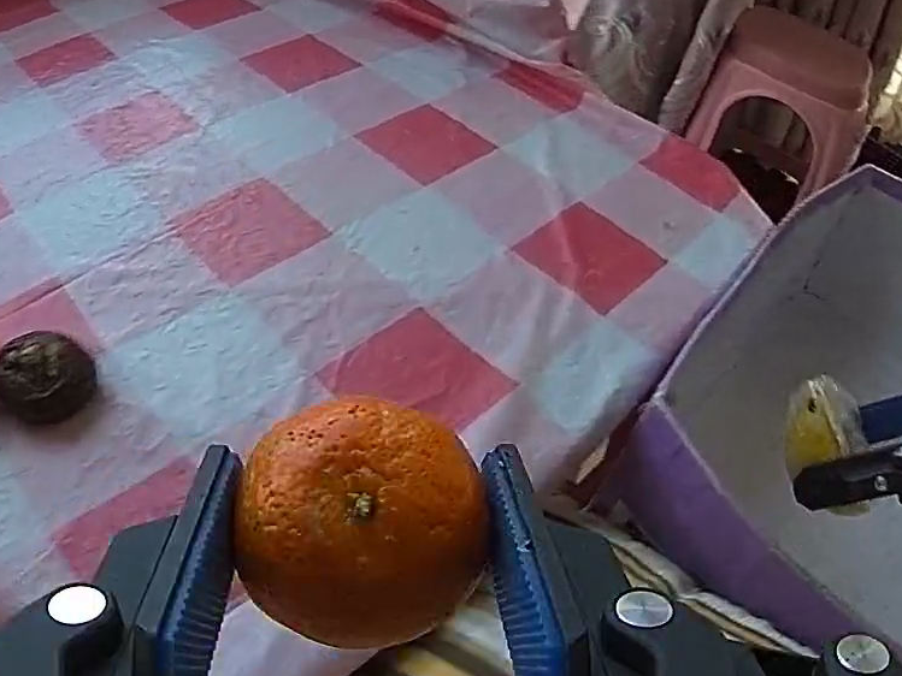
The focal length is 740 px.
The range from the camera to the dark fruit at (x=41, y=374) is 9.7 inches.
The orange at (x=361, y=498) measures 1.5 inches across.
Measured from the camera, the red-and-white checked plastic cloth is 17.0 inches away.
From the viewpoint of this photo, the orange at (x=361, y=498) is 4.0 inches away.
